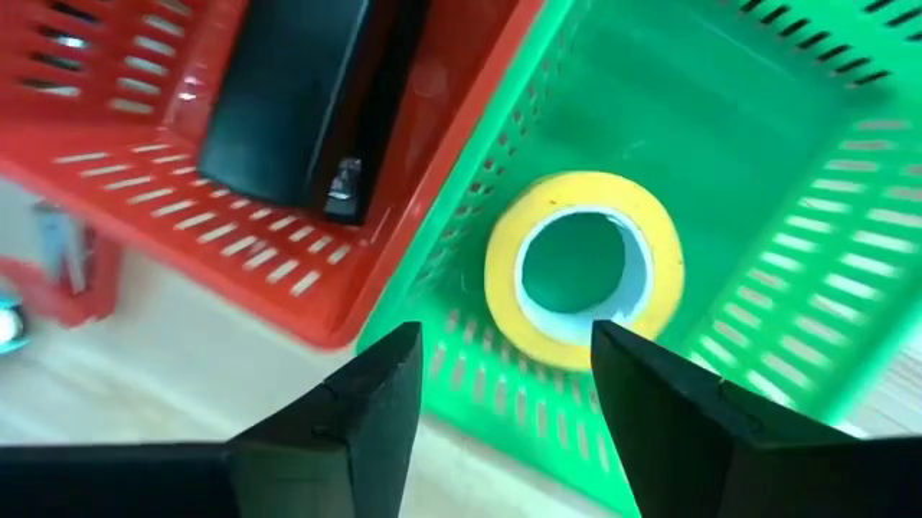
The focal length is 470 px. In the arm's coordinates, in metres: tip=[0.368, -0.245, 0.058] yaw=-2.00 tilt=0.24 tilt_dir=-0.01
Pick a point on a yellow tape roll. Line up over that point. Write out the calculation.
Yellow tape roll: at (549, 333)
Where the gripper would land: (514, 305)
Error right in the picture ≈ 0.011 m
Error up in the picture ≈ -0.010 m
Picture right, in the arm's axes = (cos(yaw), sin(yaw)) = (cos(-2.00), sin(-2.00)) = (-0.416, -0.909)
Picture up, in the arm's axes = (-sin(yaw), cos(yaw)) = (0.909, -0.416)
Move = error right × picture right + error up × picture up = 0.011 × (-0.416, -0.909) + (-0.010) × (0.909, -0.416) = (-0.014, -0.006) m
Target = tip + move = (0.368, -0.245) + (-0.014, -0.006) = (0.354, -0.251) m
Distance to move = √((-0.014)² + (-0.006)²) = 0.015 m
Lined up already (within 0.02 m)? 0.015 < 0.02, so yes
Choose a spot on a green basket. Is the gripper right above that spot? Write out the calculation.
Green basket: at (738, 101)
Where the gripper would land: (514, 305)
Error right in the picture ≈ 0.073 m
Error up in the picture ≈ 0.063 m
Picture right, in the arm's axes = (cos(yaw), sin(yaw)) = (cos(-2.00), sin(-2.00)) = (-0.416, -0.909)
Picture up, in the arm's axes = (-sin(yaw), cos(yaw)) = (0.909, -0.416)
Move = error right × picture right + error up × picture up = 0.073 × (-0.416, -0.909) + 0.063 × (0.909, -0.416) = (0.027, -0.093) m
Target = tip + move = (0.368, -0.245) + (0.027, -0.093) = (0.395, -0.338) m
Distance to move = √(0.027² + (-0.093)²) = 0.097 m
Lined up (within 0.02 m)? 0.097 ≥ 0.02, so no
